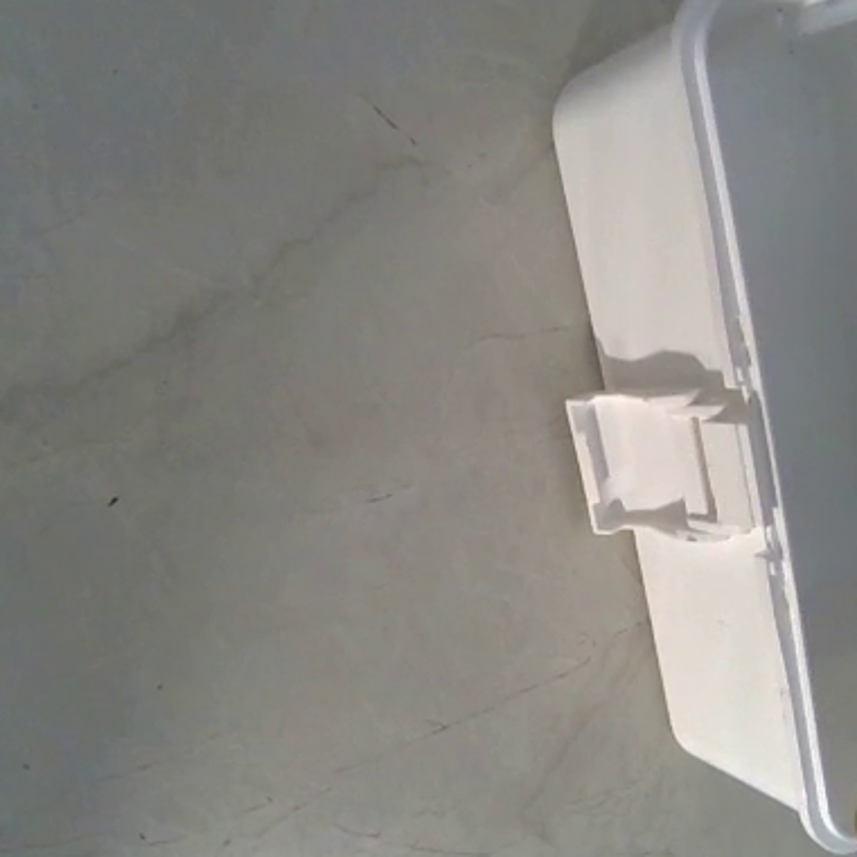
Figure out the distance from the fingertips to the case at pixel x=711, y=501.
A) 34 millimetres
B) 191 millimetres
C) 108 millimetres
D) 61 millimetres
B)
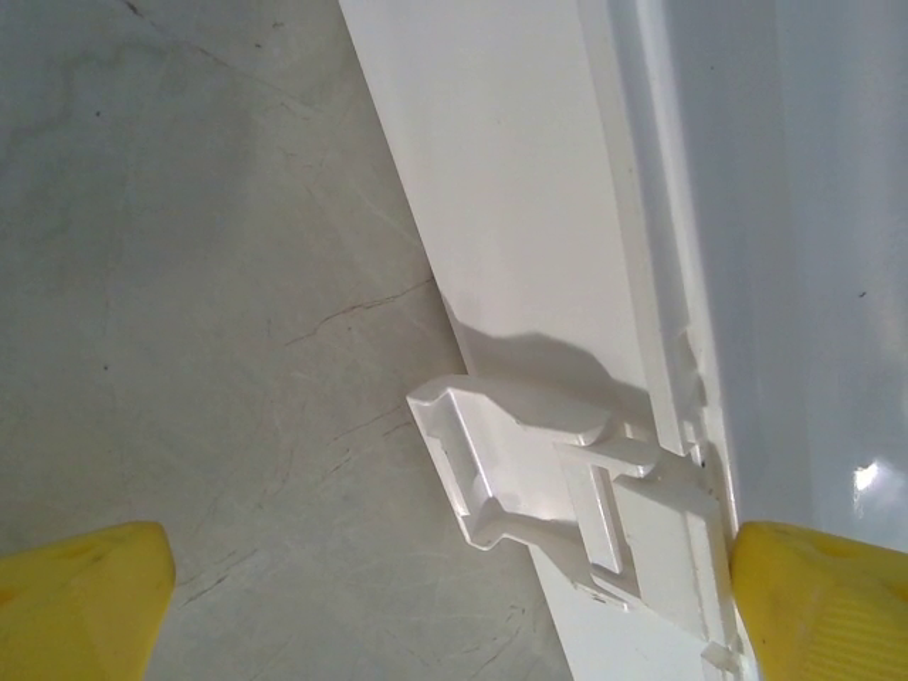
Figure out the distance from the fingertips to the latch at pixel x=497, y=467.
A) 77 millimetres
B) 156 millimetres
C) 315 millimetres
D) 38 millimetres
D)
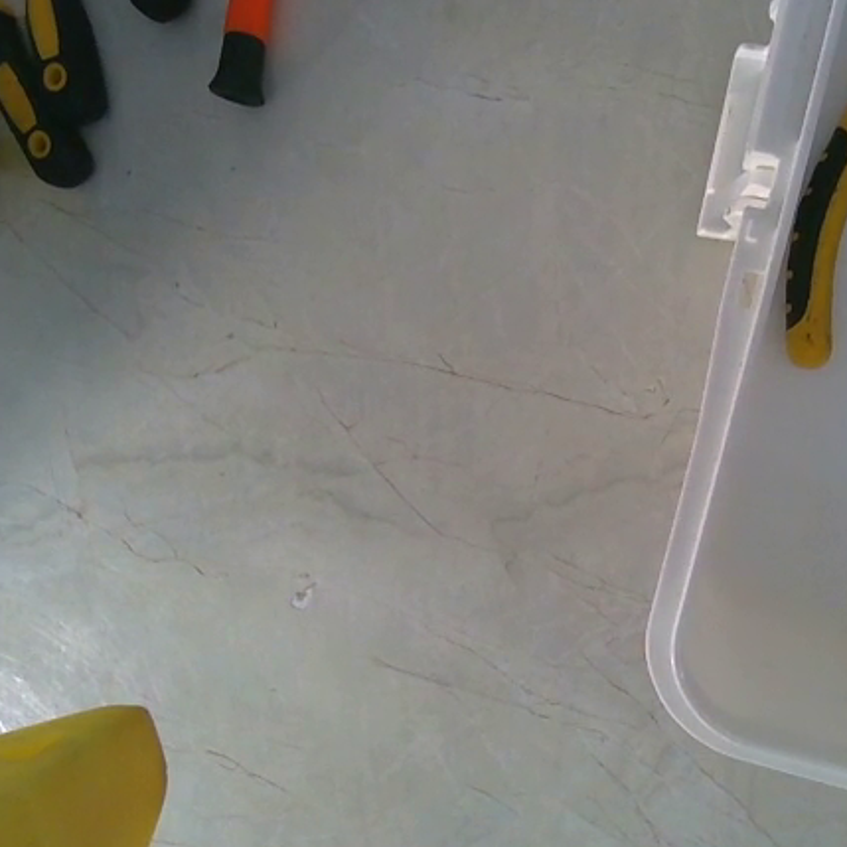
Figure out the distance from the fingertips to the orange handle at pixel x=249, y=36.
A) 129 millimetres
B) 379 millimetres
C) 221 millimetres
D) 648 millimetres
C)
